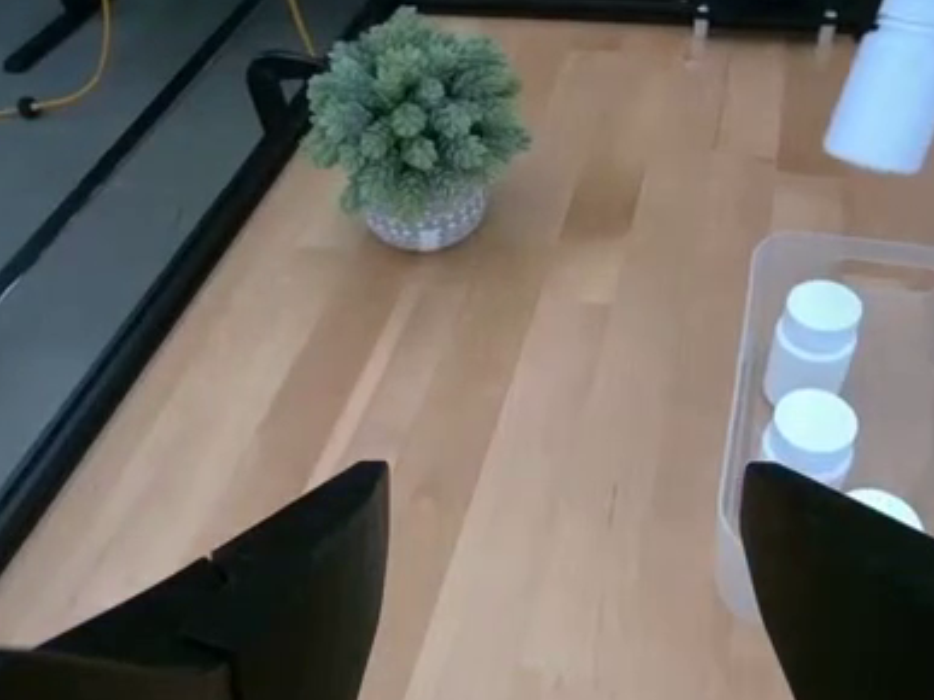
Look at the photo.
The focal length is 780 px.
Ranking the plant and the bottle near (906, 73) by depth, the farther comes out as the plant.
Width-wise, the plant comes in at 140mm.
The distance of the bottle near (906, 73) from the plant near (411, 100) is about 276mm.
